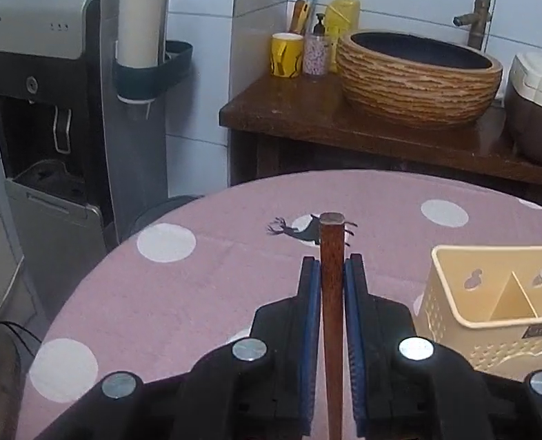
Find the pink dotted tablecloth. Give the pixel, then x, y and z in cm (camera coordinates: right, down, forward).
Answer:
(167, 318), at (-10.3, 9.8, 40.2)

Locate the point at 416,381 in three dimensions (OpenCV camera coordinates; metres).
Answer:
(0.026, 0.031, 0.071)

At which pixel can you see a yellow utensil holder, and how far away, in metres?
(525, 305), 0.251 metres

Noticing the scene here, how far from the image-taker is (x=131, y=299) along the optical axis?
0.417m

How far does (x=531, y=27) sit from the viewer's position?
93.5cm

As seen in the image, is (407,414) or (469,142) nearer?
(407,414)

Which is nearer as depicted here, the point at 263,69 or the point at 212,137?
the point at 212,137

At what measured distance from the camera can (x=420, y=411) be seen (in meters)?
0.066

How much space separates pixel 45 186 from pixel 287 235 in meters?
0.633

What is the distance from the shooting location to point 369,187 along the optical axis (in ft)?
2.032

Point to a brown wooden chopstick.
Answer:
[332,359]

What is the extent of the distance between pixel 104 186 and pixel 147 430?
810mm

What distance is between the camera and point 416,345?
0.077 meters

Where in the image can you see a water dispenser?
[55,111]

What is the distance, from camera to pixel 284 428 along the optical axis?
6.9 cm

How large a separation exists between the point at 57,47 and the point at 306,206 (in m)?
0.508

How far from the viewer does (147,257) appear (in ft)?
1.547

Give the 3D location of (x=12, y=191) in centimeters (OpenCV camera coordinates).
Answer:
(-61.9, -4.3, 86.9)

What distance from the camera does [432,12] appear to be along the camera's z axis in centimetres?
100.7

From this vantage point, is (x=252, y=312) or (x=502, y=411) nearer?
(x=502, y=411)

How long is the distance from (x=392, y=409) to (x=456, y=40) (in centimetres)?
121.1
